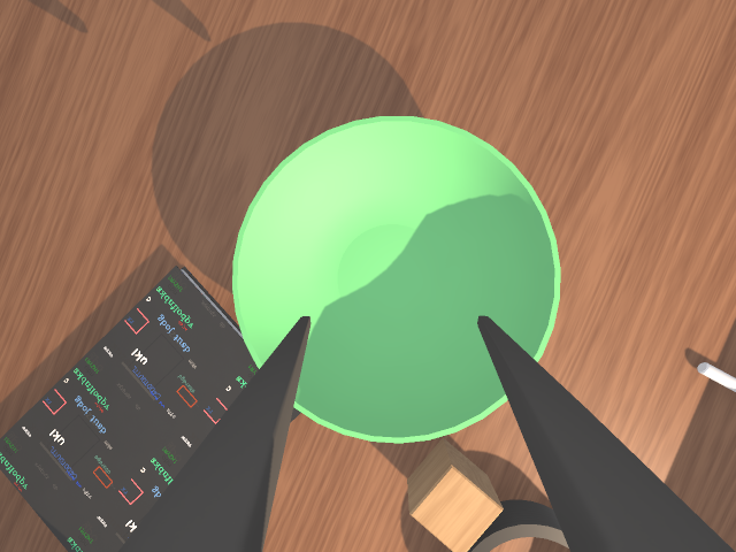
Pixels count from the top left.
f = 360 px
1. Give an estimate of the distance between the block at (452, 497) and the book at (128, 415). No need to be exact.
218 mm.
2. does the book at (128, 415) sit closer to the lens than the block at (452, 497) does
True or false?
False.
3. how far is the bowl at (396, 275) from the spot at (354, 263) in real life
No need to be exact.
29 mm.
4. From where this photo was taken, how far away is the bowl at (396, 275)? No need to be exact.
240 mm.
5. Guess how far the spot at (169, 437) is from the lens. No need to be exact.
243 mm.
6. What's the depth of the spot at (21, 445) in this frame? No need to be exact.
251 mm.
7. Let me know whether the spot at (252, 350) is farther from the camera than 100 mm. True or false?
True.
